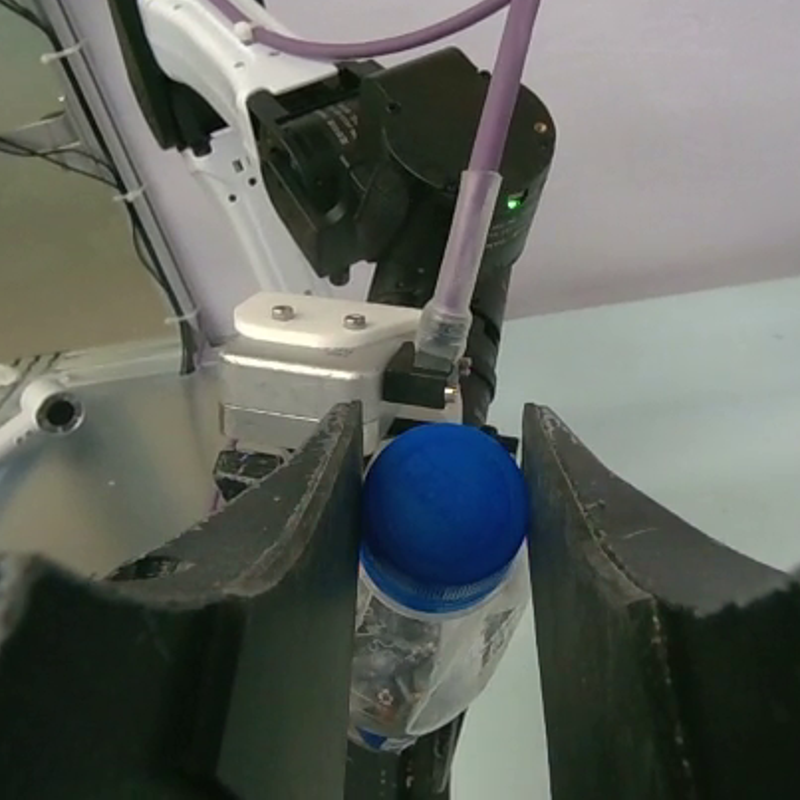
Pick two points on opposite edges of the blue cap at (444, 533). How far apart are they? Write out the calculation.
Physical span: about 3.1 cm
Edges: (444, 423), (444, 610)
Apparent span = 610 - 423 = 187 px
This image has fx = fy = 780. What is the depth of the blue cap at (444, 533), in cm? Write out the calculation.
Depth = focal length * physical span / apparent span = 780 * 3.1 / 187 = 12.9 cm
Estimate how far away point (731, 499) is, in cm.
61.7
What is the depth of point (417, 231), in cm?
25.9
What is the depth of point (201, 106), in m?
0.49
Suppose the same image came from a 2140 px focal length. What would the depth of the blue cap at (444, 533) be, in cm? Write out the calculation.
Depth = focal length * physical span / apparent span = 2140 * 3.1 / 187 = 35.5 cm
